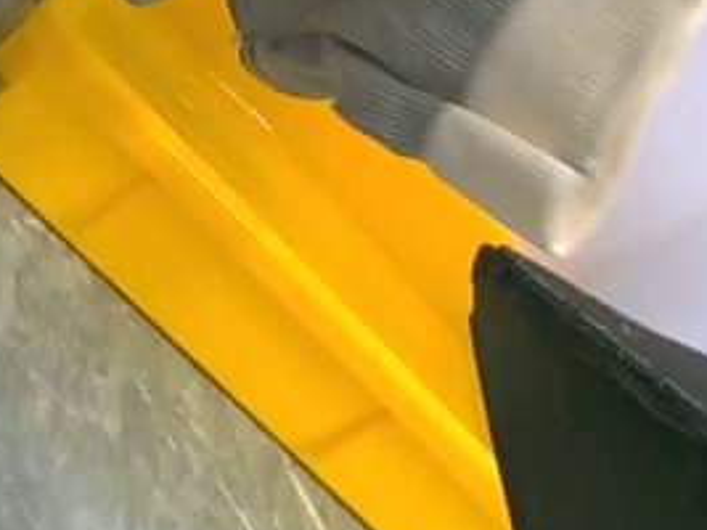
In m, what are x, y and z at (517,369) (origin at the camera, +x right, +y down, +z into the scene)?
(0.019, 0.012, 0.132)

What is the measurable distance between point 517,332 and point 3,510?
18.6 centimetres

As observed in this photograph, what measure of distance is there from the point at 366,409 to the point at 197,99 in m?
0.203

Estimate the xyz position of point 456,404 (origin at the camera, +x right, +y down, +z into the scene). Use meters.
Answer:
(0.053, 0.073, 0.580)

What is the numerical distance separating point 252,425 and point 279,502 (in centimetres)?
3.0

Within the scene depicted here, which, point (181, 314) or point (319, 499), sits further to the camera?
point (319, 499)

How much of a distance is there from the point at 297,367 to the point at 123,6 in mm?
223

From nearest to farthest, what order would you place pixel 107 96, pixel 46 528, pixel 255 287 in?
1. pixel 46 528
2. pixel 107 96
3. pixel 255 287

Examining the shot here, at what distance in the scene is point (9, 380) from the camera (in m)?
0.296

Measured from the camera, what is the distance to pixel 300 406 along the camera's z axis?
386 millimetres

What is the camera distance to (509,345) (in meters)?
0.136

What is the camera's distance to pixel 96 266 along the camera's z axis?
1.176ft

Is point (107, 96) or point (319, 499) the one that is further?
point (319, 499)

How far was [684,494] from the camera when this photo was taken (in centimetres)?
8.9

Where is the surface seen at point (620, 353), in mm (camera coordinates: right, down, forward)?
(25, 8, 106)

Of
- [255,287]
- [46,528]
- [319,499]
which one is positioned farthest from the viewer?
[319,499]

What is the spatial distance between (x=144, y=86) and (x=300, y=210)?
115 millimetres

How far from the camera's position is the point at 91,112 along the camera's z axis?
1.029 feet

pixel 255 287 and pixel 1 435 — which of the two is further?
pixel 255 287

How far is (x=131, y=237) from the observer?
0.345 metres

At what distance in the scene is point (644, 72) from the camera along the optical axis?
208 mm

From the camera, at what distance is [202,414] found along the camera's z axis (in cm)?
37.2

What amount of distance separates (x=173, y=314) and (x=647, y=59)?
0.207 m
